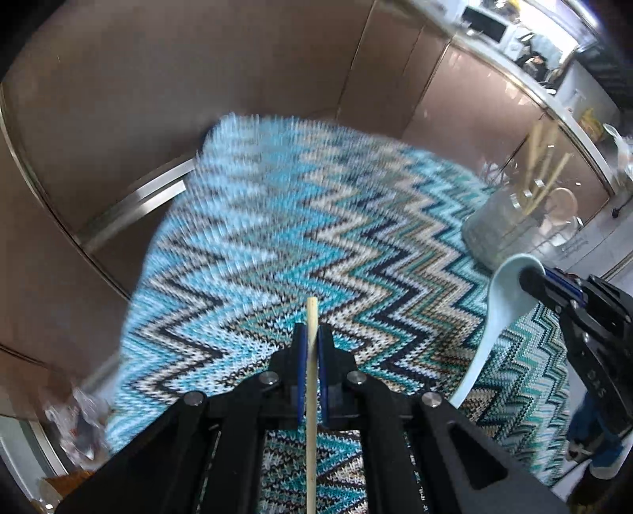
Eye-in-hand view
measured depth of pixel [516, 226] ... 190 millimeters
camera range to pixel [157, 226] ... 315 millimeters
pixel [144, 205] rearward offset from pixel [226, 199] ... 52 millimeters
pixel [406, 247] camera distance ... 236 millimeters
